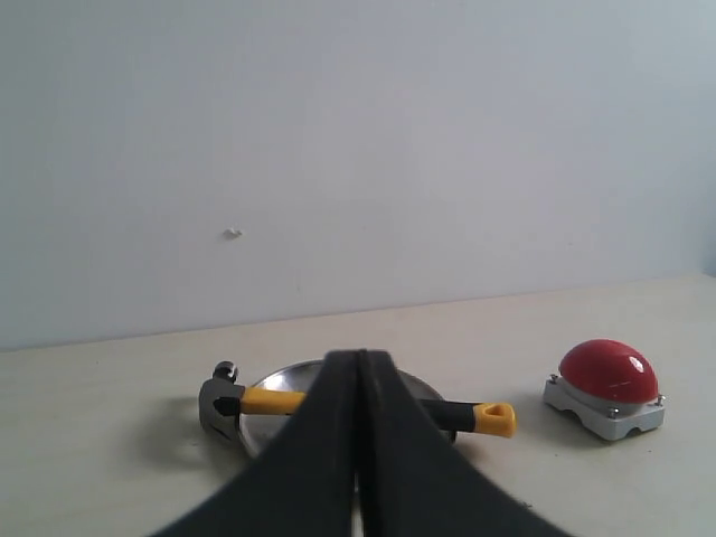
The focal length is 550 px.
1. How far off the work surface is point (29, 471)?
Its height is 0.0 cm.
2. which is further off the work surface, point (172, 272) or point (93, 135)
Point (93, 135) is higher.
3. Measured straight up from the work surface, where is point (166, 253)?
It's 10.3 cm up.
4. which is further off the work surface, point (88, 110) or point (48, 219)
Point (88, 110) is higher.
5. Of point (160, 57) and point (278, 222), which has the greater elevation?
It's point (160, 57).
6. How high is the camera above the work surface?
It's 30.6 cm up.
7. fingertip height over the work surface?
The tips are 24.3 cm up.
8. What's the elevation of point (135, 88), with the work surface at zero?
It's 28.8 cm up.
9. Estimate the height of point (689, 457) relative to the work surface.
Its height is 0.0 cm.
